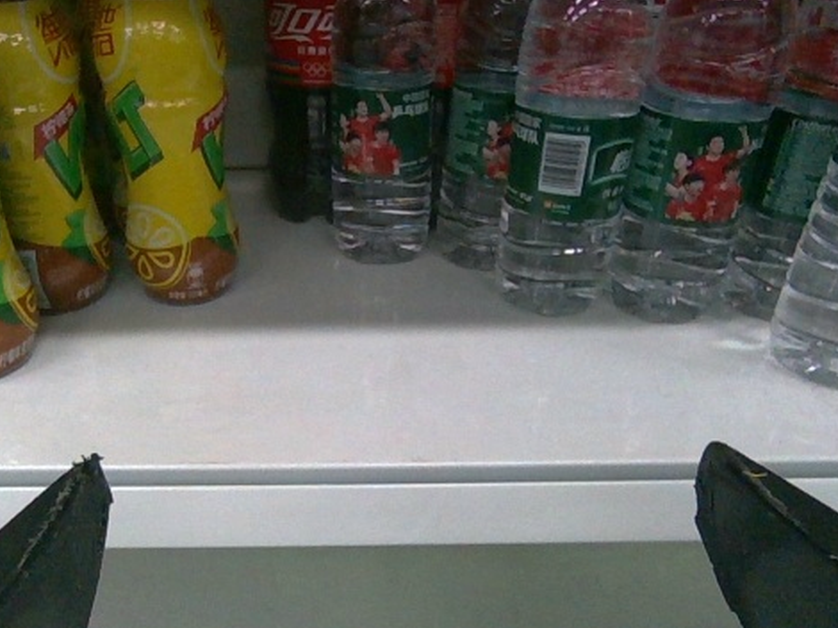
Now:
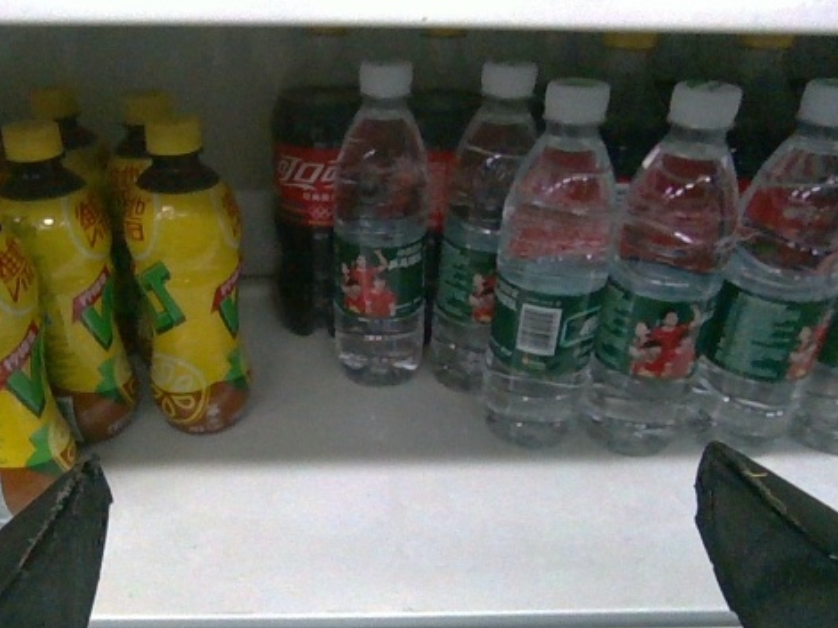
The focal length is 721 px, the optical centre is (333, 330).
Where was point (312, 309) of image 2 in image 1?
[308, 190]
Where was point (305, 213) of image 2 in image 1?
[300, 70]
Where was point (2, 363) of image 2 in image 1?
out of view
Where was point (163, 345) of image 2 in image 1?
[138, 192]
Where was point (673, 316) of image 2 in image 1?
[718, 141]
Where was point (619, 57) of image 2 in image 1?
out of view
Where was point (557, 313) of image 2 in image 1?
[585, 141]
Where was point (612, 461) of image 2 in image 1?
[644, 327]
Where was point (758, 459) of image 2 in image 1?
[808, 325]
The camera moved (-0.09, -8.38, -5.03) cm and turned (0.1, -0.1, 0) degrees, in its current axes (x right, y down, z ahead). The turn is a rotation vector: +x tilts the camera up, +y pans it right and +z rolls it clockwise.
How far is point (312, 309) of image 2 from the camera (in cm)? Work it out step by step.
Same point in image 1: (308, 190)
Lens distortion: small
Corrected for the turn = (308, 190) rotated by (-0.1, 0.1, 0) degrees = (309, 191)
Shift in y = 191 − 309 = -118 px
Pixels from centre = 191 − 330 = -139 px
Depth = (focal length × move down − pixels from centre × move ahead) ÷ shift = (721 × (-8.38) − (-139) × (-5.03)) ÷ (-118) = (-6041.98 − 699.17) ÷ (-118) = -6741.15 ÷ (-118) = 57.1 cm
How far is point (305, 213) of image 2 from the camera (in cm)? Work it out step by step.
Same point in image 1: (300, 70)
Lens distortion: small
Corrected for the turn = (300, 70) rotated by (-0.1, 0.1, 0) degrees = (301, 71)
Shift in y = 71 − 213 = -142 px
Pixels from centre = 71 − 330 = -259 px
Depth = (focal length × move down − pixels from centre × move ahead) ÷ shift = (721 × (-8.38) − (-259) × (-5.03)) ÷ (-142) = (-6041.98 − 1302.77) ÷ (-142) = -7344.75 ÷ (-142) = 51.7 cm
